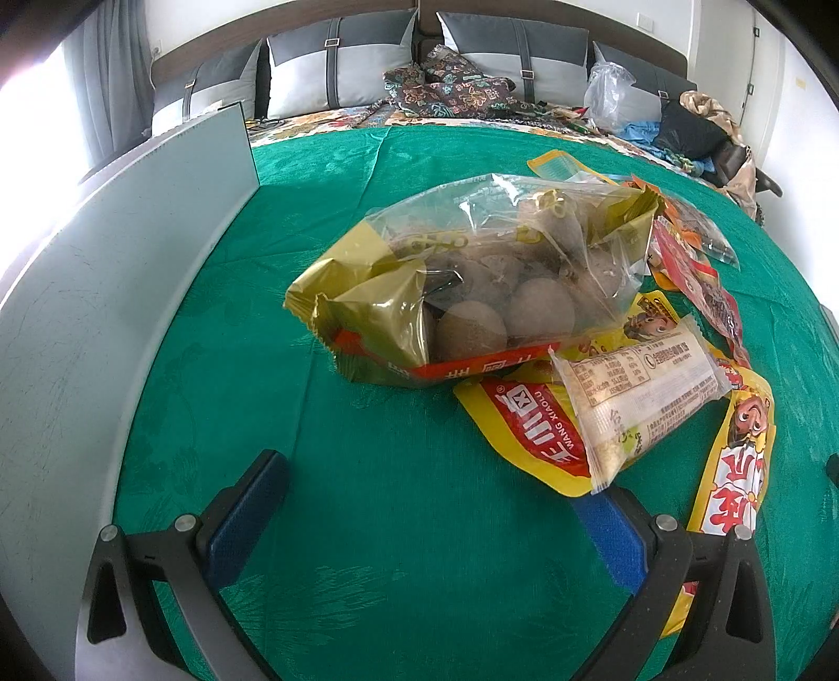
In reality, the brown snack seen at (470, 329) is 0.020 m wide.
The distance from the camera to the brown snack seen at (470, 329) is 0.093 m.
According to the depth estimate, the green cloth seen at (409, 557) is 0.098 m from the camera.
